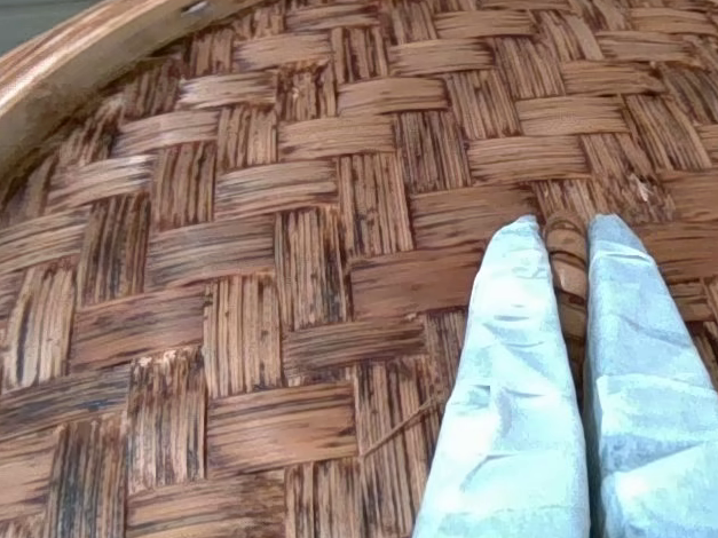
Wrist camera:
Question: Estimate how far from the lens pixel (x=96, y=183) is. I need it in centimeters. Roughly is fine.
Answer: 16 cm

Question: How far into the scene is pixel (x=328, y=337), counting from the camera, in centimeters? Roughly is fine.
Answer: 13 cm

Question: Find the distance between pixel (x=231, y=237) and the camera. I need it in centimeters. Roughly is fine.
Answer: 15 cm

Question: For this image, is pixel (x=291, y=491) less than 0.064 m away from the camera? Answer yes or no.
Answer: No

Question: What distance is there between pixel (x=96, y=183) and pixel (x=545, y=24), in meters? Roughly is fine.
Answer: 0.11 m

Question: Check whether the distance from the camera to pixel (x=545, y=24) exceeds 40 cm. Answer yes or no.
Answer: No

